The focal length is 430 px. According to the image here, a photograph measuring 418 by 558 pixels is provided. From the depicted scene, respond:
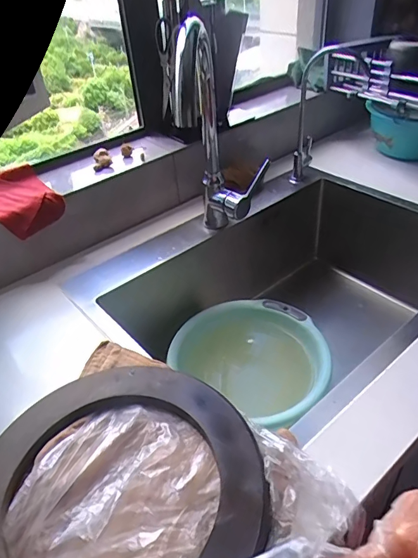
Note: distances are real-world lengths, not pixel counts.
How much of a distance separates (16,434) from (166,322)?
57.2cm

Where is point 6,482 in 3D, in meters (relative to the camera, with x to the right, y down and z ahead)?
(-0.198, 0.199, 0.422)

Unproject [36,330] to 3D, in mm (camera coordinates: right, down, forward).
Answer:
(-289, 85, 721)

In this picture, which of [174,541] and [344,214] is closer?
[174,541]

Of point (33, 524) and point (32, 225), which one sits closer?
point (33, 524)

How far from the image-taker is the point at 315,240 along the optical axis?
99.7 cm

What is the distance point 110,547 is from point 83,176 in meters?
0.574

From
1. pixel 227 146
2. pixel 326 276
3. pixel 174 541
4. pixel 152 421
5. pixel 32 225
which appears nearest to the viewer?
pixel 174 541

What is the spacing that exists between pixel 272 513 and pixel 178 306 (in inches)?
25.49

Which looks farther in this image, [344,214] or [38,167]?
[344,214]

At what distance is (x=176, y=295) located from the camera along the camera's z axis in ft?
3.267

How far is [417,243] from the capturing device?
2.854 ft

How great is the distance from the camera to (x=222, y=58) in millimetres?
850

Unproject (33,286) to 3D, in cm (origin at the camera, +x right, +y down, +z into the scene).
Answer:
(-28.6, 1.3, 70.4)

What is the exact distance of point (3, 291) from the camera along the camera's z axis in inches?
27.36

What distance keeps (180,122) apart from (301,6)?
88.2cm

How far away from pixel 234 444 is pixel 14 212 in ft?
1.557

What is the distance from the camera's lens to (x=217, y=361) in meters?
0.844

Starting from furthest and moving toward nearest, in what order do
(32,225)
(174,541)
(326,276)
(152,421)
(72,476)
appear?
(326,276) > (32,225) > (152,421) > (72,476) > (174,541)

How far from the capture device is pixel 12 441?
0.454 metres

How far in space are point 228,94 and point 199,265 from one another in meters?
0.368

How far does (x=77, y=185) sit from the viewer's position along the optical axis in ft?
2.436

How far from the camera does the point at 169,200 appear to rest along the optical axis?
85.3cm
